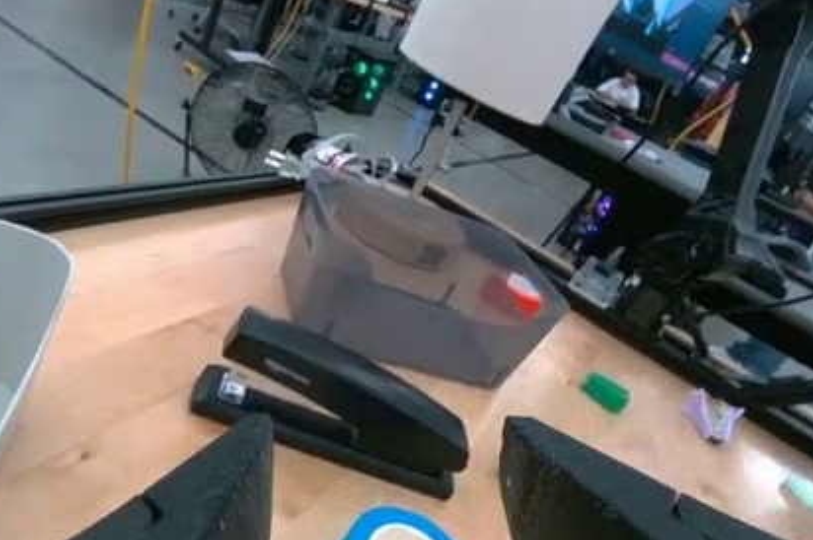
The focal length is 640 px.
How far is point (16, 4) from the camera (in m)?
4.003
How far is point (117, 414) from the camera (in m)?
0.317
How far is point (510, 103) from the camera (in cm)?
57.2
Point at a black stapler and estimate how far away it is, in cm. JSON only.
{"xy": [393, 436], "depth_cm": 34.7}
